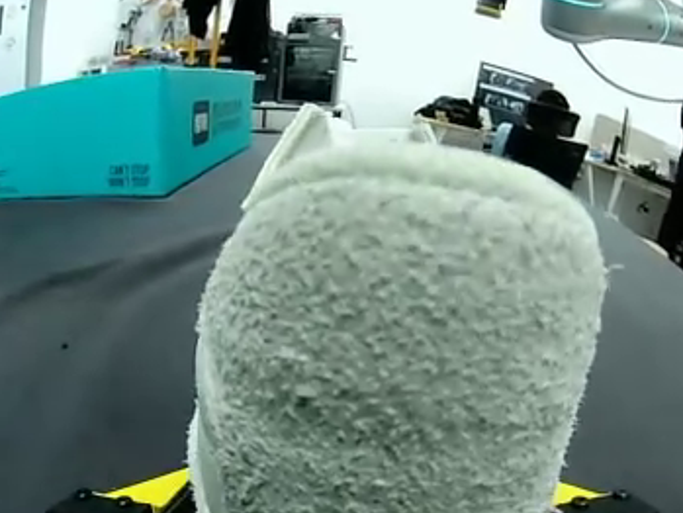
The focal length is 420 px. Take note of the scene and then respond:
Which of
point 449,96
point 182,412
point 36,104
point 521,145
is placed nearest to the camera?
point 182,412

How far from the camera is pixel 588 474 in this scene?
133 mm

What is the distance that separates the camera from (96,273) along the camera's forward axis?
0.247 m

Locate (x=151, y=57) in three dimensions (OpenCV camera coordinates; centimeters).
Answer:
(-153.7, -167.8, 286.3)

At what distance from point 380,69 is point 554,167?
5.015 ft

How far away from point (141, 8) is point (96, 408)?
375.3 cm

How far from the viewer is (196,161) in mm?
487

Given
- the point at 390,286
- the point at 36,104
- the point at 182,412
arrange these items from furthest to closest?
the point at 36,104 > the point at 182,412 > the point at 390,286

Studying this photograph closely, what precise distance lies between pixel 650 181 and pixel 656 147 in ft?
2.128

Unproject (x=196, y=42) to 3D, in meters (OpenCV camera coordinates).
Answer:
(-0.961, -1.468, 2.397)

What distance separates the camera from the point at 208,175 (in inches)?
19.95

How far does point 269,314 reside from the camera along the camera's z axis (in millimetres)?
48

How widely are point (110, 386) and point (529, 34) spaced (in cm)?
350.3

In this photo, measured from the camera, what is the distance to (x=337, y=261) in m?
0.046

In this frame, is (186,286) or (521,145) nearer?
(186,286)

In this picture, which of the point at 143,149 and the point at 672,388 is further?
the point at 143,149

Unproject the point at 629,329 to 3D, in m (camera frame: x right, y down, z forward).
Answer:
(0.218, 0.048, 0.255)

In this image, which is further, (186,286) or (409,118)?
(409,118)

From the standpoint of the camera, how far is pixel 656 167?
2567 millimetres

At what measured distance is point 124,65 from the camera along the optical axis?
287.1 centimetres

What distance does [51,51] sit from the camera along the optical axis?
2.447 meters

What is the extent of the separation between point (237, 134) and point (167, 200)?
28.2 centimetres

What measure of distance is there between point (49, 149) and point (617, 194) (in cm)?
323.2
